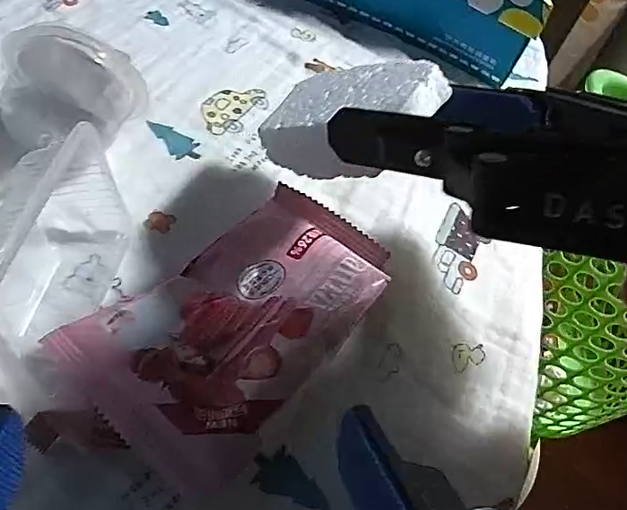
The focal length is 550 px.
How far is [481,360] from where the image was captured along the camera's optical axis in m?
0.234

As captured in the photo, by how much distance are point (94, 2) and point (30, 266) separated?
0.686 feet

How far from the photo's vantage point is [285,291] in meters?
0.202

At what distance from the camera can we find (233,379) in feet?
0.551

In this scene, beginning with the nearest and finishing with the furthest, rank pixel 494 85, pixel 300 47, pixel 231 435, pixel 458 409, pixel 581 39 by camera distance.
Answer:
pixel 231 435 → pixel 458 409 → pixel 300 47 → pixel 494 85 → pixel 581 39

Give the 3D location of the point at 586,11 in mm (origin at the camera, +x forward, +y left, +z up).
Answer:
(703, -431, 355)

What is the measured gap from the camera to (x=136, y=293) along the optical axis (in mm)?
200

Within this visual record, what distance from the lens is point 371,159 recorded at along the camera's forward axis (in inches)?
6.83

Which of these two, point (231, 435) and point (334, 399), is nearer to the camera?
point (231, 435)

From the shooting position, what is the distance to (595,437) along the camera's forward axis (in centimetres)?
105.4

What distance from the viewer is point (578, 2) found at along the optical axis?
456mm

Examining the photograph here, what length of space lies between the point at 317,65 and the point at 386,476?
0.285m

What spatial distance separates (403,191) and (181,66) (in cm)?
13.9

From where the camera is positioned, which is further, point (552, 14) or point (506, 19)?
point (552, 14)

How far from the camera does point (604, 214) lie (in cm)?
11.6

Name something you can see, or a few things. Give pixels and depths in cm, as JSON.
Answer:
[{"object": "green basket", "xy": [586, 345], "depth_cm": 37.6}]

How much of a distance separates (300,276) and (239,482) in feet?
0.258

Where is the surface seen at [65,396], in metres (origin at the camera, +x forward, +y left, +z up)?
(0.166, 0.081, -0.047)
